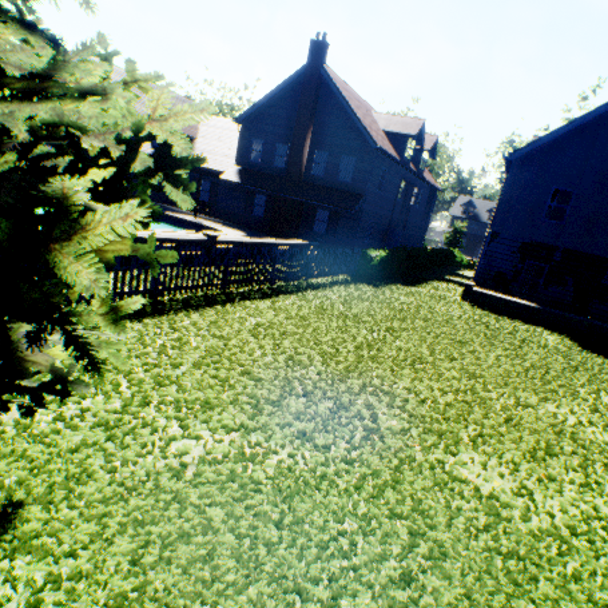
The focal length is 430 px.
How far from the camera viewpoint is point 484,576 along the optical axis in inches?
145

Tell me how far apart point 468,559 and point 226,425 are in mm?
3152

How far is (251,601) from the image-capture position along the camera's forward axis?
3153mm

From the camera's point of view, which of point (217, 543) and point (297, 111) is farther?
point (297, 111)

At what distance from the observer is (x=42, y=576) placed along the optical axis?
10.2 feet

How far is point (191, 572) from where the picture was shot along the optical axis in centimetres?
331

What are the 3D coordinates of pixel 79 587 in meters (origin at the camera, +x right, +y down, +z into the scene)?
(-1.59, 2.02, 3.02)

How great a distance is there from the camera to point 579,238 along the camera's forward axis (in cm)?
1925

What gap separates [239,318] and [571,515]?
732 centimetres

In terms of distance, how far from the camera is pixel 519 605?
3.50 metres

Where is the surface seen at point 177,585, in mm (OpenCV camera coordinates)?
(-942, 2117, 3132)

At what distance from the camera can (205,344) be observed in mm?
7999

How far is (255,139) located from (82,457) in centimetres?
2940

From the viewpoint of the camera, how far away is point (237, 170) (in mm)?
31454

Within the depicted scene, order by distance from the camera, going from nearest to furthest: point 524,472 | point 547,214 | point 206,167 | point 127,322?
point 524,472
point 127,322
point 206,167
point 547,214

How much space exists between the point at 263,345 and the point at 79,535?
17.5 feet

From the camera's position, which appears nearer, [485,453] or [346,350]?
[485,453]

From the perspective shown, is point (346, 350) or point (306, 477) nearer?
point (306, 477)

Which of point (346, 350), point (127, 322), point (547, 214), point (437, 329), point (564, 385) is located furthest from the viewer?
point (547, 214)

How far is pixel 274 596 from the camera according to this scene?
320 centimetres

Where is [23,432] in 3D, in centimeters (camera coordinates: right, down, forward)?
(-295, 138, 466)

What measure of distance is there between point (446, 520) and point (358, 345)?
5654mm

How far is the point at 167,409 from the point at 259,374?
78.4 inches
